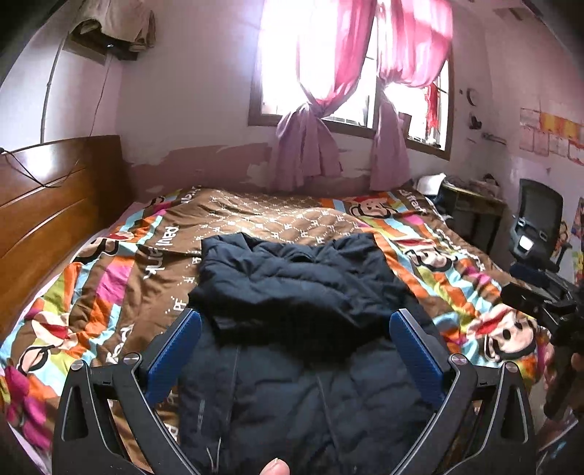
Given the point at <361, 246> and the point at <385, 227>, the farther one from the lens is the point at <385, 227>.
From where the picture was taken, the point at <261, 242> is about 638 millimeters away.
The nearer to the camera, of the point at <400, 69> and the point at <217, 274>, is the point at <217, 274>.
The distance from the camera to the point at <468, 175> comes out to 1694 millimeters.
